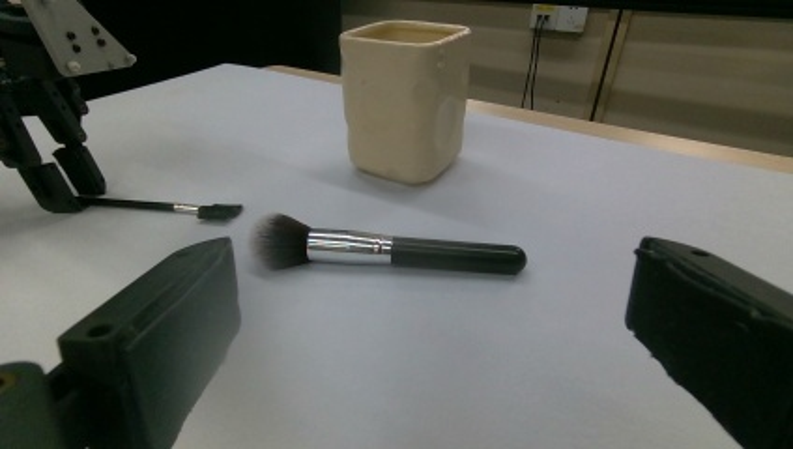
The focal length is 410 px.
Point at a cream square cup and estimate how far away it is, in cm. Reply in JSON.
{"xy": [403, 55], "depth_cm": 26.7}
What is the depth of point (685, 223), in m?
0.28
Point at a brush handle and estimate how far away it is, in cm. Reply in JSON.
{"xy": [419, 253], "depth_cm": 23.8}
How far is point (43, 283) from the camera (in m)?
0.24
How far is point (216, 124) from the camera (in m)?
0.44
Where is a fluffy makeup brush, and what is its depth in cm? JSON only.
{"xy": [290, 244], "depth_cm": 24.0}
